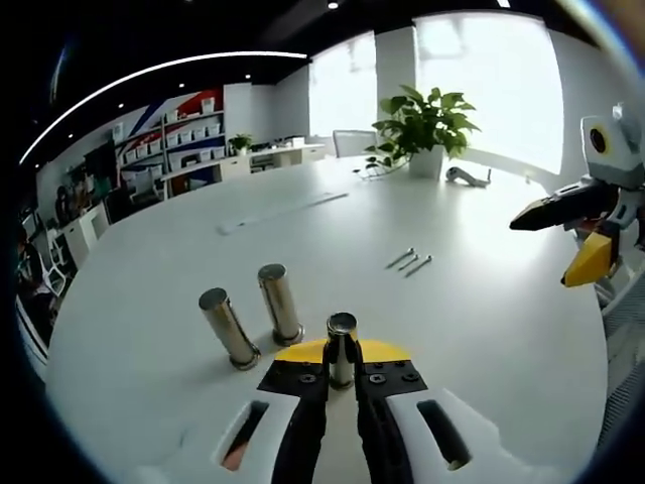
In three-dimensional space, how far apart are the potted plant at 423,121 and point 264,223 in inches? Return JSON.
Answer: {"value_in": 24.3}
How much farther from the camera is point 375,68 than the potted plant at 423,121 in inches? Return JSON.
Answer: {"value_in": 60.9}
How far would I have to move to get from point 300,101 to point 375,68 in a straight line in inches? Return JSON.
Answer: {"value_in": 89.4}
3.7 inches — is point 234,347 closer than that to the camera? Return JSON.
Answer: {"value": false}
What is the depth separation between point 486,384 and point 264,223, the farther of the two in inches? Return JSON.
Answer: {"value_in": 10.4}
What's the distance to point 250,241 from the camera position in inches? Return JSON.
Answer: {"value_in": 12.1}
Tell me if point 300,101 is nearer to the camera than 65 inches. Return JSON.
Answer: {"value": false}
